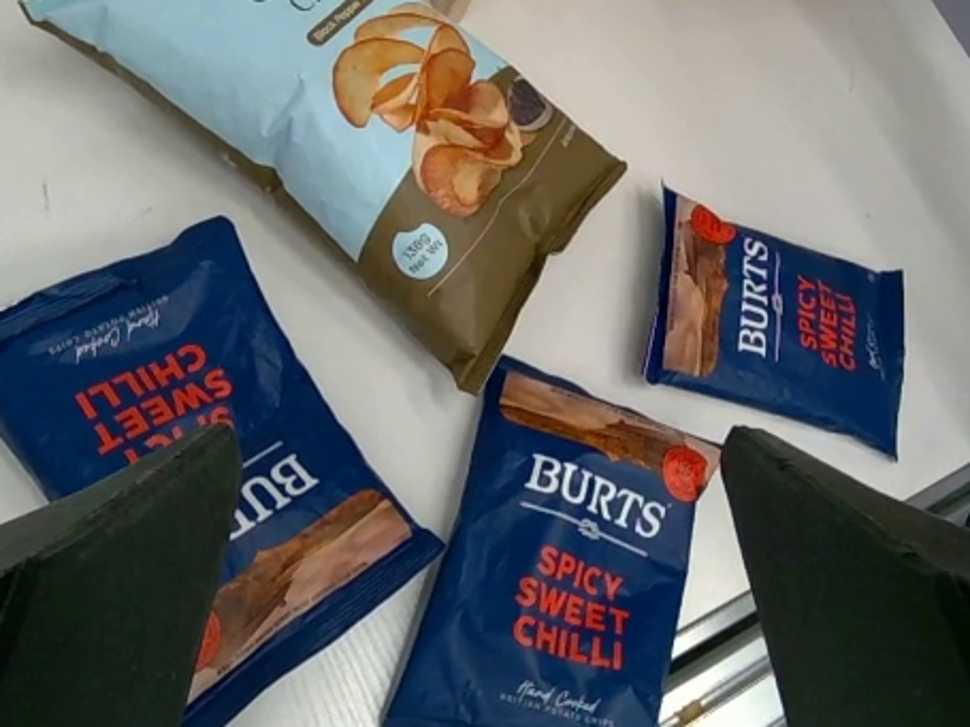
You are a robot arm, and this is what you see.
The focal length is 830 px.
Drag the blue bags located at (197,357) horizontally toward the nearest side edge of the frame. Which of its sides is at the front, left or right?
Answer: Left.
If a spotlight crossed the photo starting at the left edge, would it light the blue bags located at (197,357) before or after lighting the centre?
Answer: Before.
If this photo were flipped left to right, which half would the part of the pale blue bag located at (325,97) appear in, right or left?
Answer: Right.
